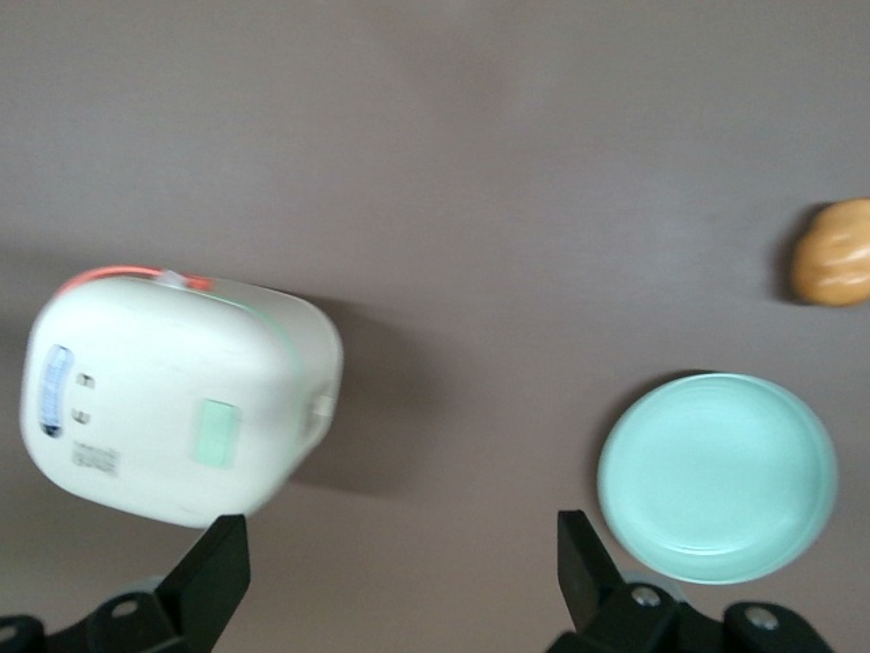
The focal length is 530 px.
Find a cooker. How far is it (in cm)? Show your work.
Position in the image: (178, 395)
Endpoints: (153, 518), (201, 278)
Size in the image = √((201 − 153)² + (518 − 278)²) = 245 px
Actual size ≈ 17.2 cm
Depth = focal length × actual size / size in the image = 530 × 17.2 / 245 = 37.2 cm
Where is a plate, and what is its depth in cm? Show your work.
Position in the image: (718, 476)
Endpoints: (717, 373), (717, 584)
Size in the image = 584 − 373 = 211 px
Actual size ≈ 19.8 cm
Depth = focal length × actual size / size in the image = 530 × 19.8 / 211 = 49.7 cm
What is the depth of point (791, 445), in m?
0.469
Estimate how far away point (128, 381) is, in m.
0.340
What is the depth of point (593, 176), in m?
0.476
